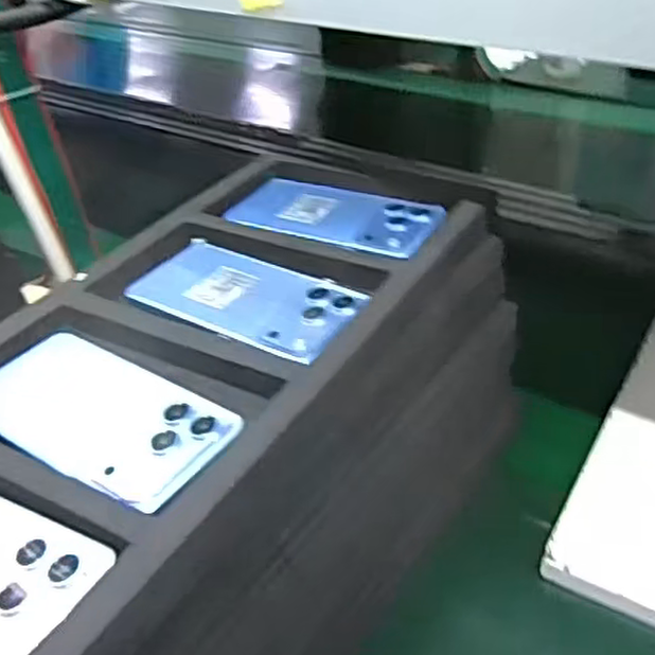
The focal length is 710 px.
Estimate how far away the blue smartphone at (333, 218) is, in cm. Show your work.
Edge pixels: (241, 200), (431, 234)
Physical size parallel to the image plane ~ 14.7 cm
Size in the image = sqrt((431 - 241)**2 + (234 - 200)**2) = 193 px
Distance from the camera = focal length * physical size / size in the image = 710 * 14.7 / 193 = 54.1 cm
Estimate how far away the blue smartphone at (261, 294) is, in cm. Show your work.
Edge pixels: (124, 292), (369, 300)
Physical size parallel to the image plane ~ 15.7 cm
Size in the image = sqrt((369 - 124)**2 + (300 - 292)**2) = 245 px
Distance from the camera = focal length * physical size / size in the image = 710 * 15.7 / 245 = 45.5 cm
